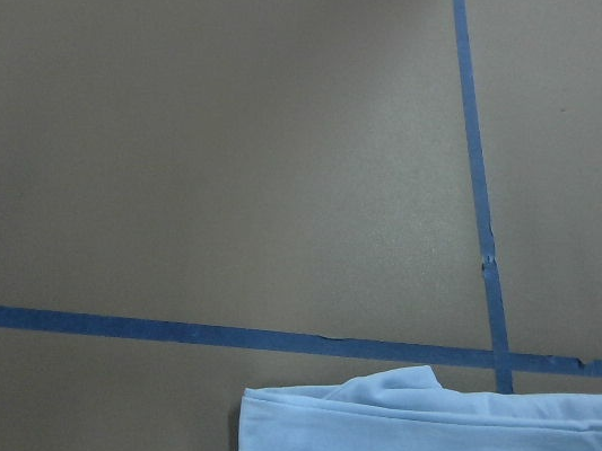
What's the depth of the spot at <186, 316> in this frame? 27.0 cm.
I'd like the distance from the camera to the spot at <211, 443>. 24.7 cm.
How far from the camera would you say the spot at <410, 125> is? 35.3 cm.
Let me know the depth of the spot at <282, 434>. 24.9 cm.
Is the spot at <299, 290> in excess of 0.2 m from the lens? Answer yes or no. Yes.
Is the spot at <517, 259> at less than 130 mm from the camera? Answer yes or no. No.
